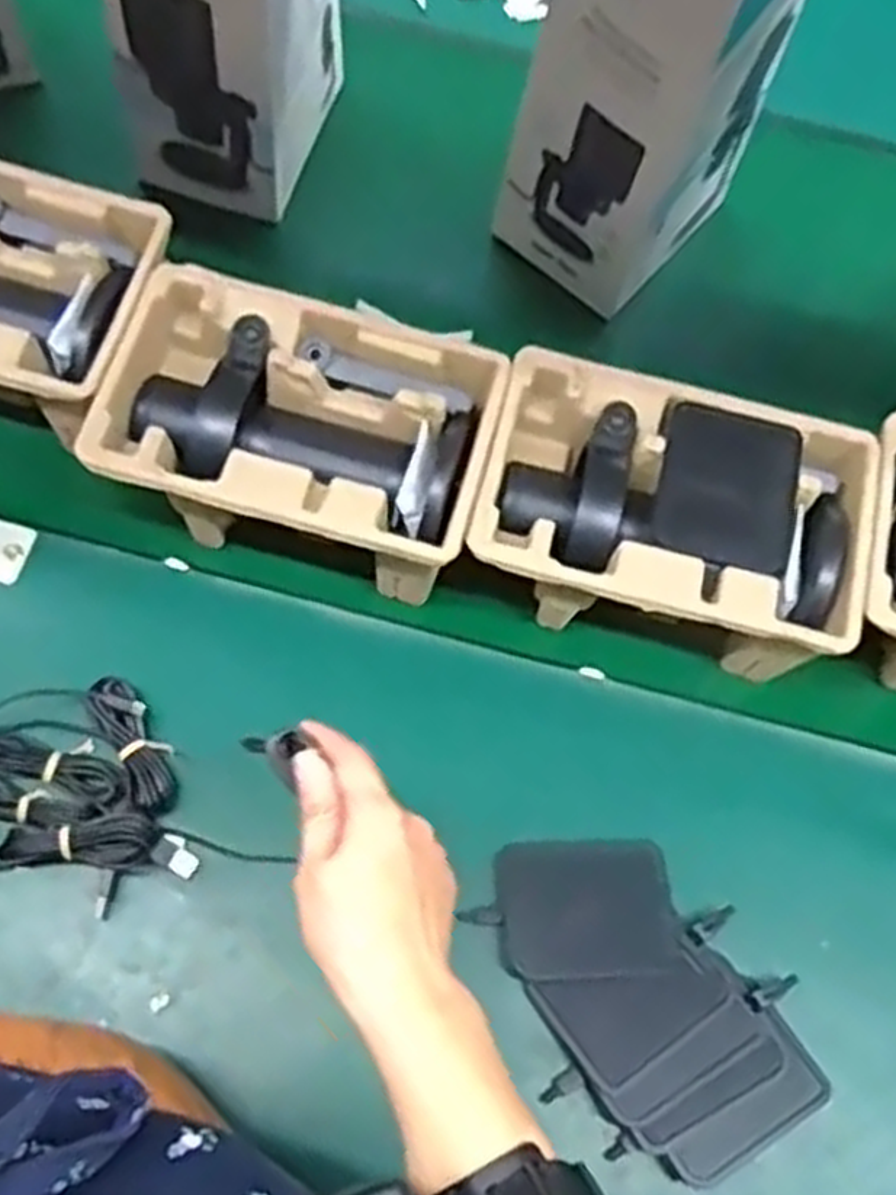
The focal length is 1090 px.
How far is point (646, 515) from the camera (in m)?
0.631
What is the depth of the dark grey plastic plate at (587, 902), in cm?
63.5
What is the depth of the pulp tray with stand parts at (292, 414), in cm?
67.8
